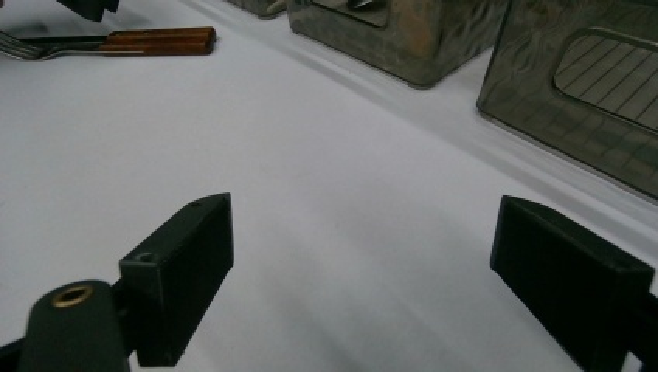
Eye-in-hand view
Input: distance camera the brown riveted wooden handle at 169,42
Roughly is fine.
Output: Around 28 cm.
